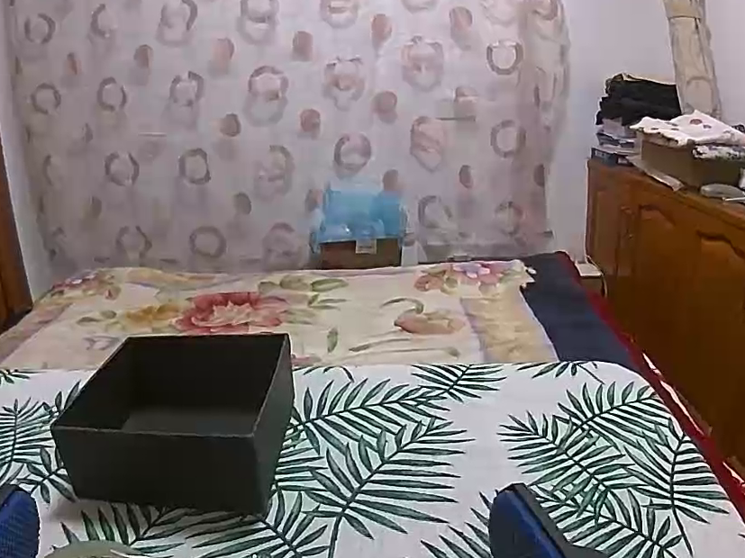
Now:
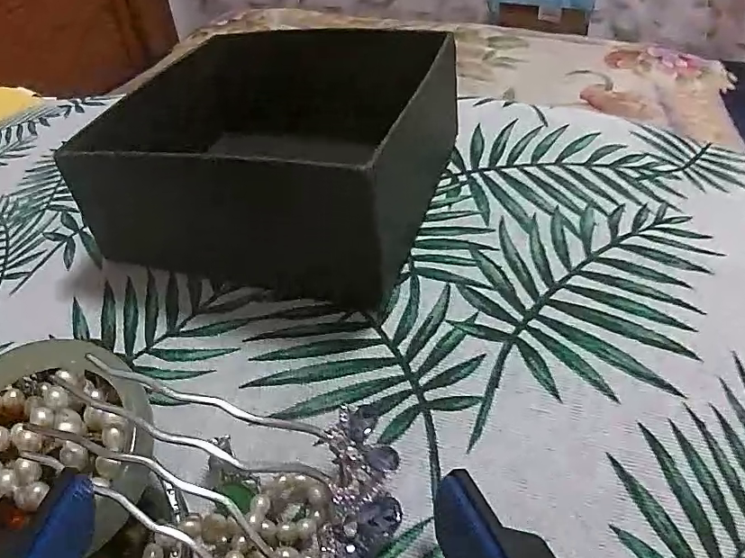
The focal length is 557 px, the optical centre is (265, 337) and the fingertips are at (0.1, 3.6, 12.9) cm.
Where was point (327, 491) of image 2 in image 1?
out of view
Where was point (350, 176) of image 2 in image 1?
[242, 441]
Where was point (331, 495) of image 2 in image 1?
out of view
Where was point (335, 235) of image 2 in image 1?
[232, 474]
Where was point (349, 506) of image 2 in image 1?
out of view
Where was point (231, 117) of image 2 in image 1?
[143, 397]
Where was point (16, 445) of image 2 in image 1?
out of view
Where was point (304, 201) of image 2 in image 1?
[212, 458]
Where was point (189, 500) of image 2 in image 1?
out of view
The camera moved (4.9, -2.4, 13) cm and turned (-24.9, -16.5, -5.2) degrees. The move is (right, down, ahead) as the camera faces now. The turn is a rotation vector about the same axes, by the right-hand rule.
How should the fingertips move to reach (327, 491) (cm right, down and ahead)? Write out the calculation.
In image 1: out of view, so can't triangulate
Depth by eye ≈ 12.8 cm
Right of the camera ≈ 1.5 cm
Down from the camera ≈ 3.7 cm
Offset = (right, down, depth) − fingertips = (1.5, 3.7, 12.8) − (0.1, 3.6, 12.9) = (1.4, 0.1, -0.1) cm
Between the fingers? yes
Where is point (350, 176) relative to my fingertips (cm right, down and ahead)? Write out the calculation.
In image 1: (242, 441)
Lens distortion: too large to triangulate
Depth by eye ≈ 14.5 cm
Right of the camera = (x − centre x) × depth / focal length = (350 − 265) × 14.5 / 557 = 2.2 cm
Down from the camera = (y − centre y) × depth / focal length = (176 − 337) × 14.5 / 557 = -4.2 cm
Offset = (right, down, depth) − fingertips = (2.2, -4.2, 14.5) − (0.1, 3.6, 12.9) = (2.1, -7.8, 1.6) cm
Between the fingers? no
